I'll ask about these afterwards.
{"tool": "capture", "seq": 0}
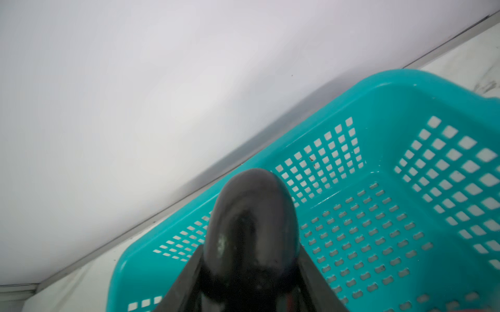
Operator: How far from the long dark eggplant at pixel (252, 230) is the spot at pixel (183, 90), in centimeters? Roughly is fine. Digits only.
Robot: 18
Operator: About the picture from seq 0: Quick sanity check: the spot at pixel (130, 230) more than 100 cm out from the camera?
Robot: nope
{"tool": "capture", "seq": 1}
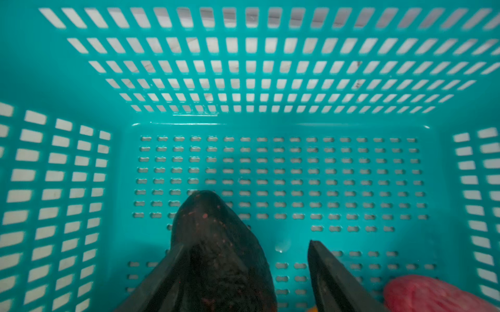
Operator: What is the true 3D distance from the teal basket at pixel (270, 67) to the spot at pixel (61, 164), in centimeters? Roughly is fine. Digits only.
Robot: 15
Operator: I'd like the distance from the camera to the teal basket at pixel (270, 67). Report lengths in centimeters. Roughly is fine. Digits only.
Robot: 11
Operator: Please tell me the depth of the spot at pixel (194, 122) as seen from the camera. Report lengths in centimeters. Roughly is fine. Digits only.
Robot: 16
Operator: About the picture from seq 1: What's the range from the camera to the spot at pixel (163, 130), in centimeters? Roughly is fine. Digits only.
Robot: 16
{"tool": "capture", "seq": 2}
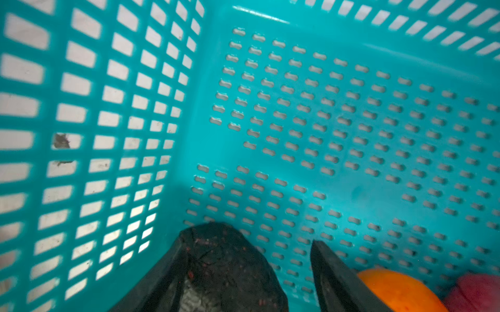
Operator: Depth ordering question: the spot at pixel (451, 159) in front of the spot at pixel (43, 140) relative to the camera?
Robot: nope
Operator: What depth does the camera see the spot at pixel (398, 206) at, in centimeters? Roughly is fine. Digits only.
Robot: 13
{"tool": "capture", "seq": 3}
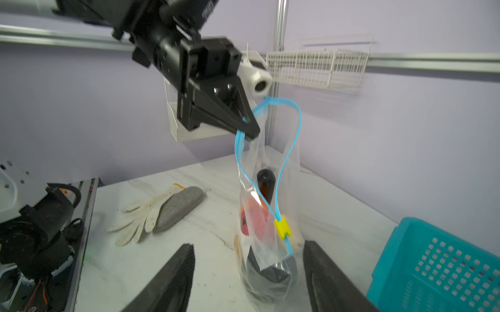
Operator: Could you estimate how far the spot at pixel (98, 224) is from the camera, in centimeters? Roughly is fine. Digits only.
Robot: 44
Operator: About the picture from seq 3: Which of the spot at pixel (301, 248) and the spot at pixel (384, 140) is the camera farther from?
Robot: spot at pixel (384, 140)
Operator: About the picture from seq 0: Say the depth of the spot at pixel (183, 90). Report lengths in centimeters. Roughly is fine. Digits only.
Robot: 20
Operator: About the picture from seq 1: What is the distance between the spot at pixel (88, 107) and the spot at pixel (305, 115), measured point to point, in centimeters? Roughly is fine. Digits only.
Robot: 16
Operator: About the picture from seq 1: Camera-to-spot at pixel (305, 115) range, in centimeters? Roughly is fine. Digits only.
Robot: 15
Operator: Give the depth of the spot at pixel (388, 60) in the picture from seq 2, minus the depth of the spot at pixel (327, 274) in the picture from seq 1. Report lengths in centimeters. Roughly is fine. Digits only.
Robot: 5
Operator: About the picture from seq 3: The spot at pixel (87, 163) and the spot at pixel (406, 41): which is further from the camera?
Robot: spot at pixel (87, 163)
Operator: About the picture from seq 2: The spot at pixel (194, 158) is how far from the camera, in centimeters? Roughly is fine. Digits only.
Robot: 14
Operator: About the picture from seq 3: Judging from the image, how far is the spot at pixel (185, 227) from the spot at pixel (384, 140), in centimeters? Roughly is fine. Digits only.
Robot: 59
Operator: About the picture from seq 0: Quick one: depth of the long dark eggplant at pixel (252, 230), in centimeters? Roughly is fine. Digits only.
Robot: 6
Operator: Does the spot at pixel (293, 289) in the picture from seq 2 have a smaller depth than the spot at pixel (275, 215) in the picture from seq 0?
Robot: nope
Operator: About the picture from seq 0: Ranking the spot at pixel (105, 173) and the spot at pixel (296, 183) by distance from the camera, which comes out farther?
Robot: spot at pixel (105, 173)
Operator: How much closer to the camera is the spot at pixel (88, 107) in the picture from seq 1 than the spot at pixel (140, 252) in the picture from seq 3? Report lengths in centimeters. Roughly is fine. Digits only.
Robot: 26
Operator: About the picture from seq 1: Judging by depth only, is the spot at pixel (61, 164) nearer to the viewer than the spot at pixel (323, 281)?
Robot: nope
